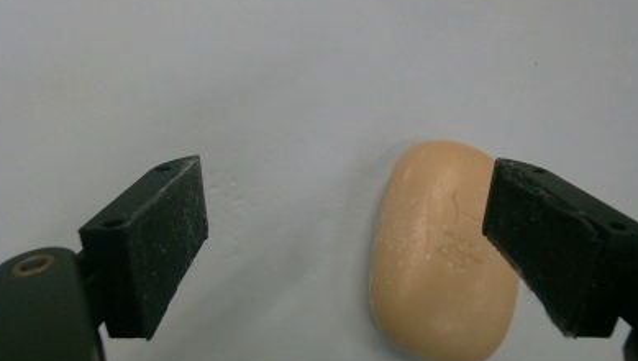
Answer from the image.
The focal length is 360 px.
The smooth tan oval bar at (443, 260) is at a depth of 12.9 cm.
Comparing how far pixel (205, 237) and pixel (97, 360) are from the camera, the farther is pixel (205, 237).
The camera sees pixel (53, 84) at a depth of 17.5 cm.
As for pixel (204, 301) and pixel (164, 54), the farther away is pixel (164, 54).
